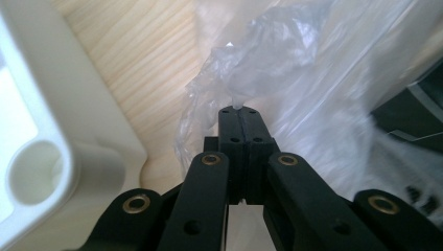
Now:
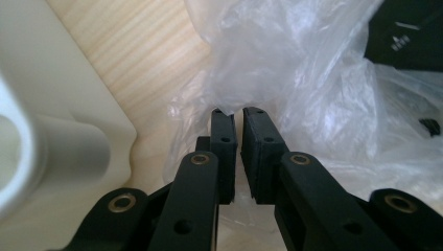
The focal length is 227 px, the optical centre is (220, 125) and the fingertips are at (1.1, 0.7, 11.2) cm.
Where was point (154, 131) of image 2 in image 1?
[162, 154]
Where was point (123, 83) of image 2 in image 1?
[138, 110]
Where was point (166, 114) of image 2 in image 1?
[174, 138]
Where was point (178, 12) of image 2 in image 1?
[188, 49]
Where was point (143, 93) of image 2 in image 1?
[155, 120]
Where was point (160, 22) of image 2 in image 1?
[173, 57]
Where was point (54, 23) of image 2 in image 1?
[81, 56]
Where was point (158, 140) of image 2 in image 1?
[166, 163]
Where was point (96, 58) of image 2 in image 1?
[116, 87]
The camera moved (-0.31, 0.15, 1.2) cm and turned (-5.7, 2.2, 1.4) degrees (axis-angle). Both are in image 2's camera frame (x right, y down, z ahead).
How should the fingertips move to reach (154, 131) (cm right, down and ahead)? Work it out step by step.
Match in image 1: (162, 154)
Lens distortion: small
With the camera's turn undone = (162, 154) rotated by (5.7, -2.2, -1.4) degrees = (154, 133)
Disparity in y = 133 − 131 = 2 px, too small to triangulate
Depth ≈ 12.2 cm
Right of the camera = (x − centre x) × depth ÷ focal length = (154 − 220) × 12.2 ÷ 227 = -3.5 cm
Down from the camera = (y − centre y) × depth ÷ focal length = (131 − 125) × 12.2 ÷ 227 = 0.3 cm
From the fingertips = (right, down, depth) − fingertips = (-3.5, 0.3, 12.2) − (1.1, 0.7, 11.2) = (-4.6, -0.4, 1.0) cm
Between the fingers? maybe
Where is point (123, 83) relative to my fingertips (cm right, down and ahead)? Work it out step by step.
Match in image 1: (138, 110)
Lens distortion: small
With the camera's turn undone = (138, 110) rotated by (5.7, -2.2, -1.4) degrees = (126, 89)
Disparity in y = 89 − 83 = 6 px, too small to triangulate
Depth ≈ 12.9 cm
Right of the camera = (x − centre x) × depth ÷ focal length = (123 − 220) × 12.9 ÷ 227 = -5.5 cm
Down from the camera = (y − centre y) × depth ÷ focal length = (83 − 125) × 12.9 ÷ 227 = -2.4 cm
From the fingertips = (right, down, depth) − fingertips = (-5.5, -2.4, 12.9) − (1.1, 0.7, 11.2) = (-6.6, -3.1, 1.7) cm
Between the fingers? no
